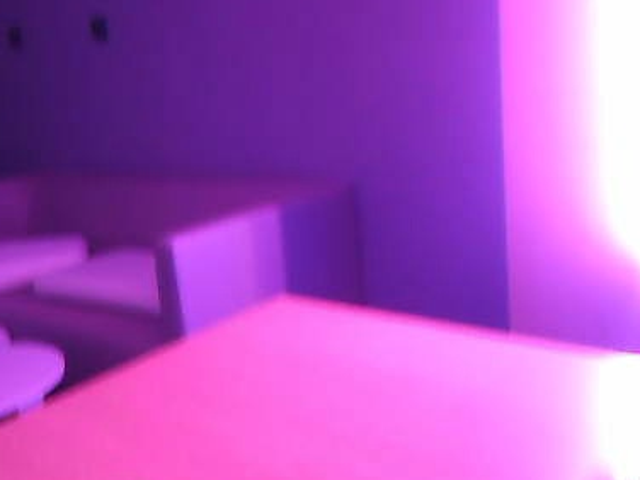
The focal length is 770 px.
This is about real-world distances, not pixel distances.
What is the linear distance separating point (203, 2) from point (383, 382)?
1.987 m

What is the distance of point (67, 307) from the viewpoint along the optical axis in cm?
254.8

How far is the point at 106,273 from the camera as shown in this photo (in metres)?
2.626

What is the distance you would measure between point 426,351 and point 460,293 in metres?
1.213

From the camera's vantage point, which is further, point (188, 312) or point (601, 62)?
point (188, 312)

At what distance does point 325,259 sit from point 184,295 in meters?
0.515

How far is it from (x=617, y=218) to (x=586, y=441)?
1.053 meters

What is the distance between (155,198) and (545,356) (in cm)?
207.4

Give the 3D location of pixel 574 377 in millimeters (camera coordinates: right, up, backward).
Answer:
(308, -166, -948)

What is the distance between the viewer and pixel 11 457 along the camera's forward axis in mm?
873

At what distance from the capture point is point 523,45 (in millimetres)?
1793

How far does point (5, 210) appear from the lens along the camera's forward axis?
3363 mm

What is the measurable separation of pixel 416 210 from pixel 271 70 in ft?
2.242

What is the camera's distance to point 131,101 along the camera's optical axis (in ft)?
9.777

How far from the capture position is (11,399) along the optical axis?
1887 millimetres

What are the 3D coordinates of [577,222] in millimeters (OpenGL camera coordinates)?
(601, 42, -1816)

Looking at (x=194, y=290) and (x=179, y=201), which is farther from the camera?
(x=179, y=201)

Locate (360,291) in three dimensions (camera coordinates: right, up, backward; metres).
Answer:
(0.130, -0.168, -2.509)

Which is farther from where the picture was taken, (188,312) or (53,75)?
(53,75)

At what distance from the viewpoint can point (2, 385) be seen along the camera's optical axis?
6.438 feet

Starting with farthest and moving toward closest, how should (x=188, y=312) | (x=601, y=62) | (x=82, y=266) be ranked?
(x=82, y=266)
(x=188, y=312)
(x=601, y=62)

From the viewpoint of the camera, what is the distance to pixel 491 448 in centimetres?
80.3

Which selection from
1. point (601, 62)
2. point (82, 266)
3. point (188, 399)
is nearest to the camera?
point (188, 399)
